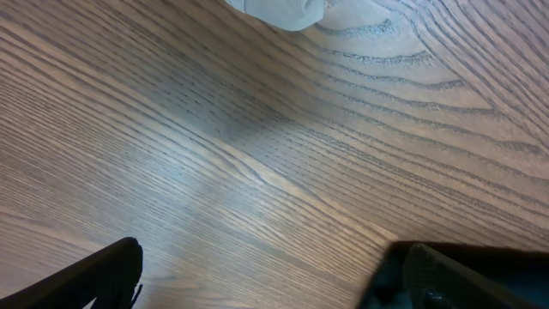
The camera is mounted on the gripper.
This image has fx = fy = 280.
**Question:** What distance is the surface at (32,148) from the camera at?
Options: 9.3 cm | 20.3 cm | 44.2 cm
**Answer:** 20.3 cm

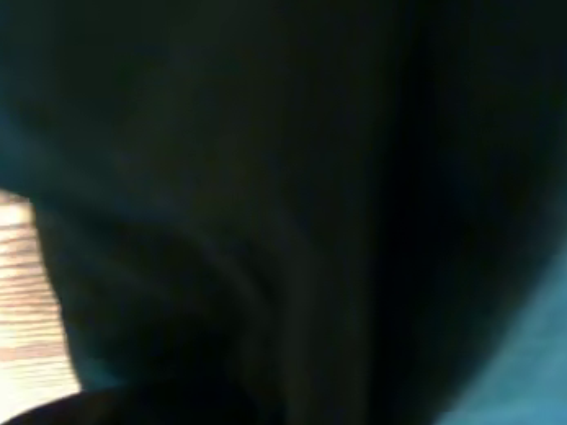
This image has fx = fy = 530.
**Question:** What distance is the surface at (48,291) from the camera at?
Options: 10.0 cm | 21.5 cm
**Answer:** 21.5 cm

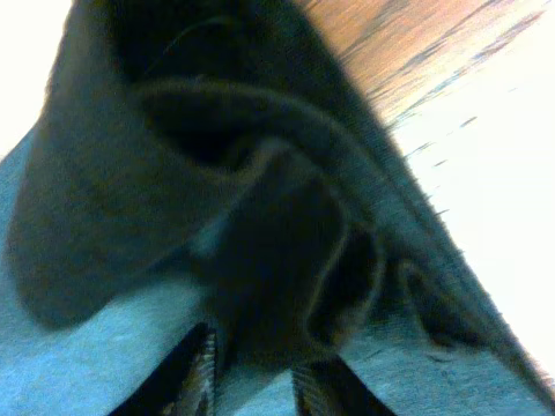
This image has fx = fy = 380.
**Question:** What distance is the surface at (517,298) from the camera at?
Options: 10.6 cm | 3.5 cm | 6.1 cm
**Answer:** 10.6 cm

